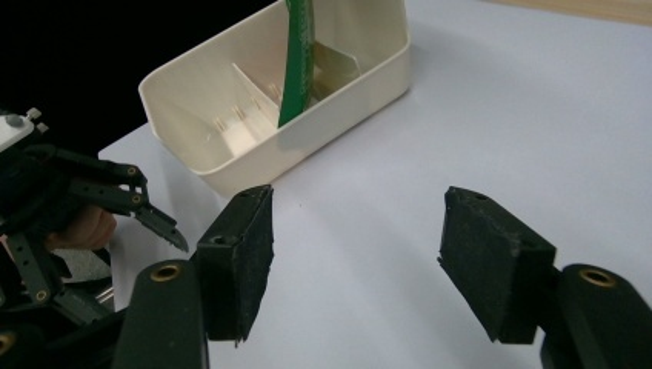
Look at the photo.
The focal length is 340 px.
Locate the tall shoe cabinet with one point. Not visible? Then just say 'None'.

None

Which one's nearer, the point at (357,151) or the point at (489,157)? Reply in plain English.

In the comparison between the point at (357,151) and the point at (489,157), the closer to the camera is the point at (489,157).

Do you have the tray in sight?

Yes.

